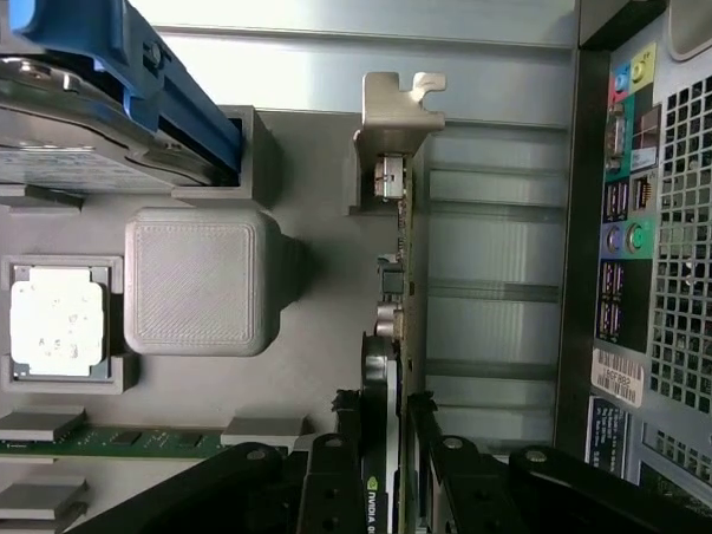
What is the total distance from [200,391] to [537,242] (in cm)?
18.2

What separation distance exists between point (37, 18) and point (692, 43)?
0.20m

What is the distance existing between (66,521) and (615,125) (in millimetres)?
307

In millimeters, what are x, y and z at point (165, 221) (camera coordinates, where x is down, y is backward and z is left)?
(-8, -86, 35)

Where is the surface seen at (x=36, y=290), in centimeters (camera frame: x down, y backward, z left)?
(1.1, -20.9, 14.7)

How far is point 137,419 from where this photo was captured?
0.742 feet

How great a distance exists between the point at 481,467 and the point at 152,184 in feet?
0.52

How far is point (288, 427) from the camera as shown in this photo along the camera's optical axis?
21.5 cm

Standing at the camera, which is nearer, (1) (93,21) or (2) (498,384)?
(1) (93,21)

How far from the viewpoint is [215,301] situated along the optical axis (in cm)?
8.6

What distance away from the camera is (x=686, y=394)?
0.16 m

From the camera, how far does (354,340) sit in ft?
0.75

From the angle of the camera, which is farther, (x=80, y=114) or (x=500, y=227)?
(x=500, y=227)

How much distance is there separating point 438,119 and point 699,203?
10.2cm

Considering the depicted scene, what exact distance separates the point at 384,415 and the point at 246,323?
0.249ft

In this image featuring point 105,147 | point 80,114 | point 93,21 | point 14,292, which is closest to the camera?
point 93,21

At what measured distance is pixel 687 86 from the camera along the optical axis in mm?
164

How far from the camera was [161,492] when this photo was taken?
0.08 meters

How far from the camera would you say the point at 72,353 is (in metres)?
0.21

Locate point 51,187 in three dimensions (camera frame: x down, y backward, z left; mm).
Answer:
(-35, -198, 132)

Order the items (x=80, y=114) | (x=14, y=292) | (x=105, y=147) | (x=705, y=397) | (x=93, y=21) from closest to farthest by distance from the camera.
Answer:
(x=93, y=21) < (x=80, y=114) < (x=105, y=147) < (x=705, y=397) < (x=14, y=292)

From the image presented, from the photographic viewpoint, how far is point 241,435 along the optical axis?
0.676ft

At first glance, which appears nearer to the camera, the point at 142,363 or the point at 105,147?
the point at 105,147
